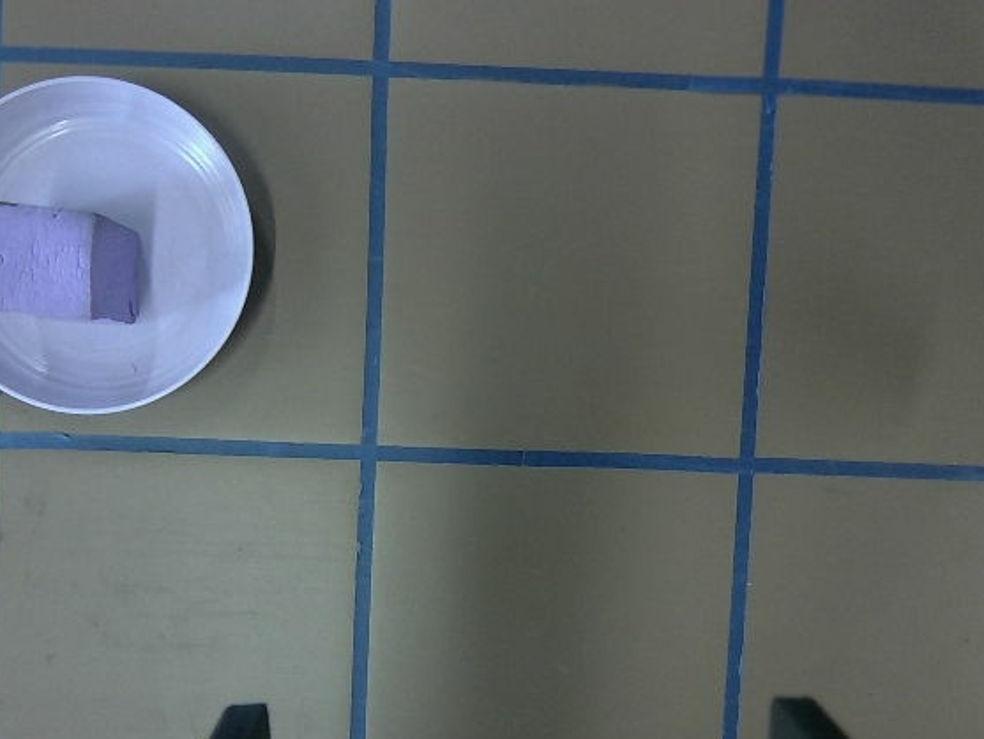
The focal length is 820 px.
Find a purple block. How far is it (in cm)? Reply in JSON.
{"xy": [62, 262], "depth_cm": 44.7}
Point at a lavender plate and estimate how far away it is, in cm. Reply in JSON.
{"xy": [181, 336], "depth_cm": 50.7}
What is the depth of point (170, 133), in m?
0.496
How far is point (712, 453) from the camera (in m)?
0.519
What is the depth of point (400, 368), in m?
0.515
